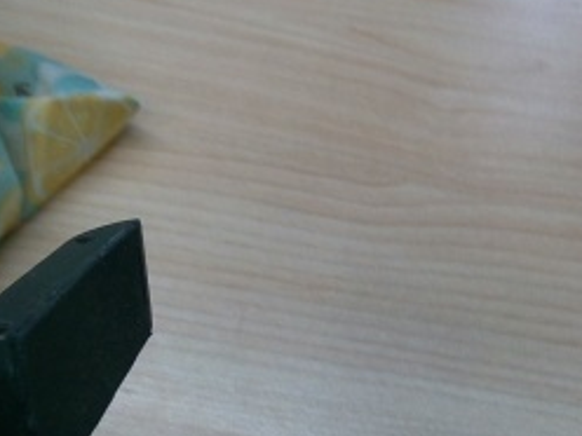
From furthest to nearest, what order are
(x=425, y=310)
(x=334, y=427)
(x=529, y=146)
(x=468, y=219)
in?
(x=529, y=146) > (x=468, y=219) > (x=425, y=310) > (x=334, y=427)

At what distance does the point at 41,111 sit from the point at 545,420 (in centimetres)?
19.1

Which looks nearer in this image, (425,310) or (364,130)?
(425,310)

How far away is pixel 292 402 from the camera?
15.2 centimetres

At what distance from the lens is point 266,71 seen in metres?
0.236

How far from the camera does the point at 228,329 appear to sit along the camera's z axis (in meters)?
0.165

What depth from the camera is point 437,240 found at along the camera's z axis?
185mm

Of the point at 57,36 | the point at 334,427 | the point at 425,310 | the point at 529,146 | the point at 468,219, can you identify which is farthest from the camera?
the point at 57,36

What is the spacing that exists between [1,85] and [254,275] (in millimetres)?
122

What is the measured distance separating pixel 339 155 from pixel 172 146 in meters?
0.067

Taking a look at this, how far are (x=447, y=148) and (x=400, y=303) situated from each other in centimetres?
7.7

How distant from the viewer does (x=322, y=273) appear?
0.579 ft

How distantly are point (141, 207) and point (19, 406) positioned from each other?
0.437 feet

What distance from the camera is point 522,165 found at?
0.207 m

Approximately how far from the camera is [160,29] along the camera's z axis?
0.252m

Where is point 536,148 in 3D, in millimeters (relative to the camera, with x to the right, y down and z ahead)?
(106, -30, 212)

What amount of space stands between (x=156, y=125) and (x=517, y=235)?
0.151 m

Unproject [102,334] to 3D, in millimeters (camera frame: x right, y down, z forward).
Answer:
(-29, 18, 81)

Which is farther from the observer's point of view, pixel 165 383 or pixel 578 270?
pixel 578 270

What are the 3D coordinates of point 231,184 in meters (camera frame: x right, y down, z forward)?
(-0.022, -0.013, 0.198)

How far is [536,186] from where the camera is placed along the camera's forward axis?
20.1 centimetres

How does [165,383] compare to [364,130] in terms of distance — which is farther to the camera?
[364,130]

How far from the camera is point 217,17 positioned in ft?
0.848
